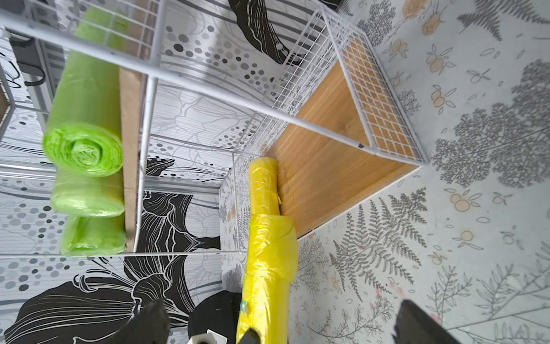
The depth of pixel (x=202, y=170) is 78.0 centimetres.
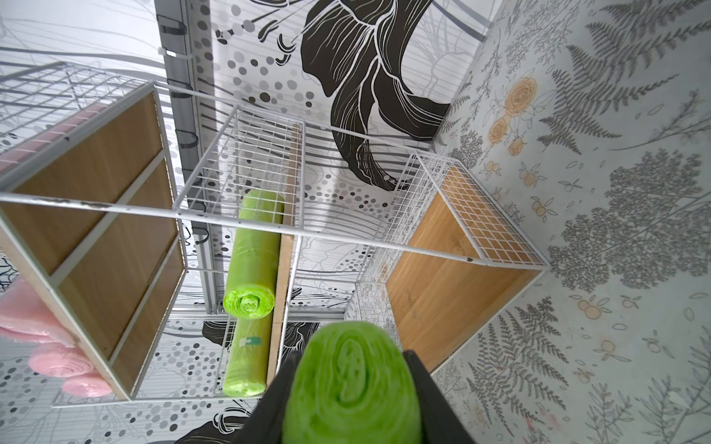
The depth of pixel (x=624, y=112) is 20.1 centimetres.
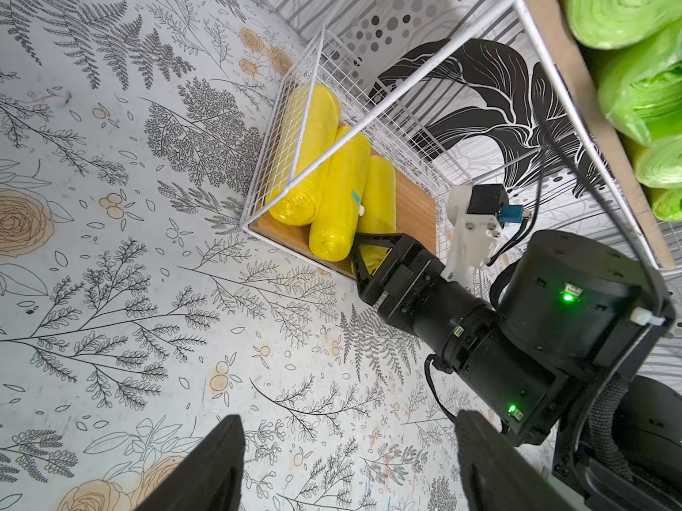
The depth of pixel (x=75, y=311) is 18.6 centimetres.
